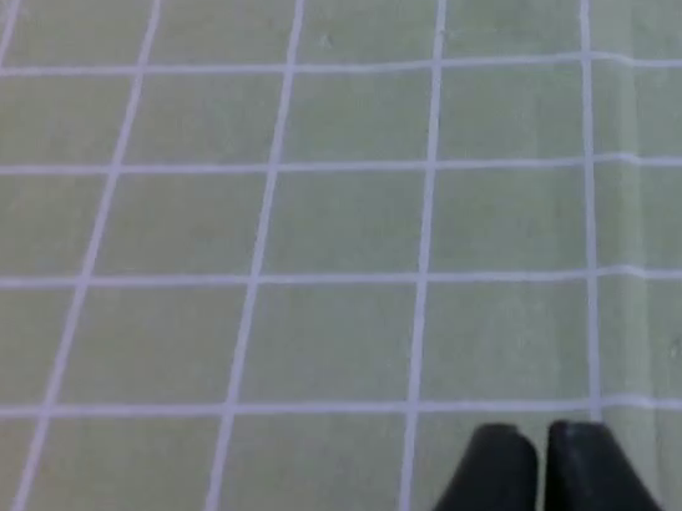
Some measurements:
Along the camera's viewing axis, the point at (627, 105) is 33.7 centimetres out.
In this image, the depth of the tabletop @ (215, 133) is roughly 35.9 centimetres.
Looking at the point at (626, 18) and the point at (641, 264), the camera sits closer to the point at (641, 264).
In this image, the depth of the point at (377, 425) is roughly 29.5 centimetres.
The point at (489, 201) lies at roughly 32.8 centimetres from the camera.
The z-distance from the camera to the point at (50, 413) is 31.5 centimetres.
The range from the camera to the point at (35, 231) is 34.9 centimetres.
